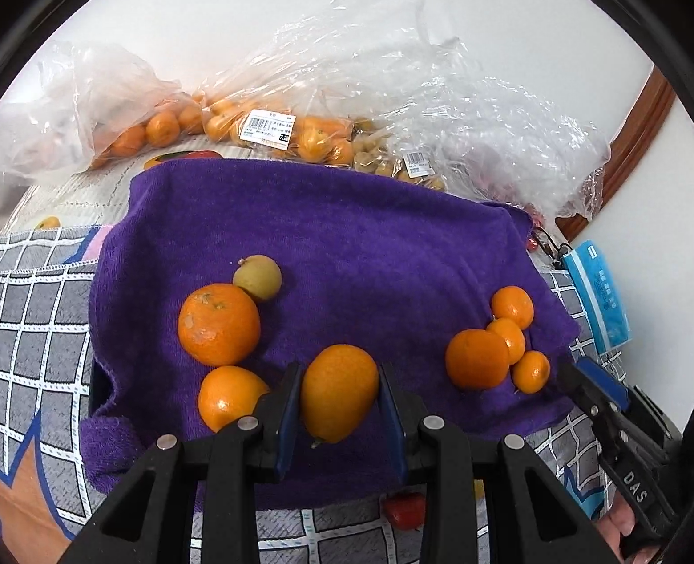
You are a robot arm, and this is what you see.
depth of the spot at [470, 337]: 14.8 cm
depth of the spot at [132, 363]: 9.5 cm
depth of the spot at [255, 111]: 23.2 cm
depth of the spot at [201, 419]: 10.7 cm
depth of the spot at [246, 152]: 24.4 cm
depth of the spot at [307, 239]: 19.3 cm
